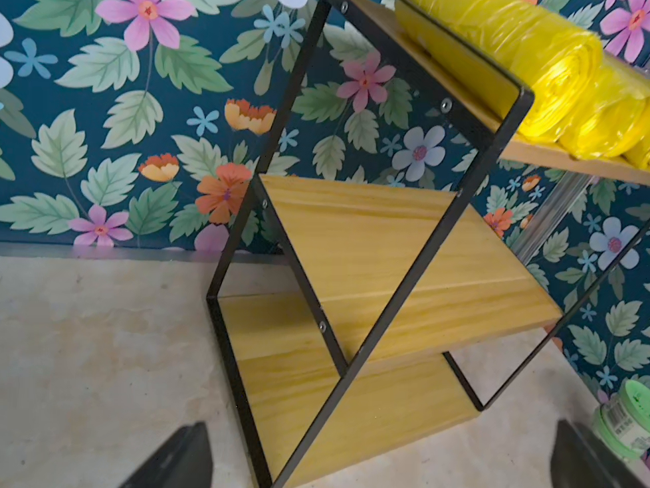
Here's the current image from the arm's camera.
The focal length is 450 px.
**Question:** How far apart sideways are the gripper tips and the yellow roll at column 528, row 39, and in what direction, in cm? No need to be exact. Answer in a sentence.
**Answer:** Centering the tool tip on the yellow roll at column 528, row 39 calls for a sideways translation of 7 cm right.

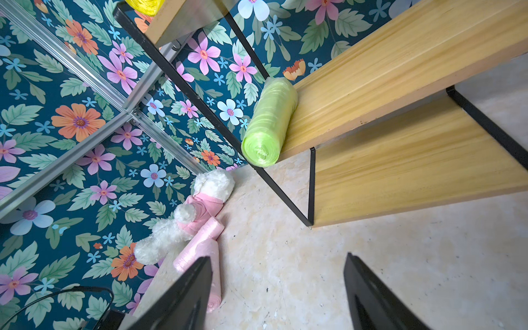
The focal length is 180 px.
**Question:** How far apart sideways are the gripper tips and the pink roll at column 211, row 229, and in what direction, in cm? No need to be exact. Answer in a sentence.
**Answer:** Centering the tool tip on the pink roll at column 211, row 229 calls for a sideways translation of 16 cm left.

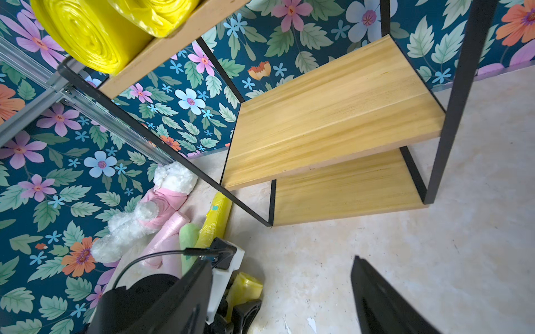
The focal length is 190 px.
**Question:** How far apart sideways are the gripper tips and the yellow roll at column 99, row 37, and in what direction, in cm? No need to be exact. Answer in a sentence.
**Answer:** Centering the tool tip on the yellow roll at column 99, row 37 calls for a sideways translation of 13 cm left.

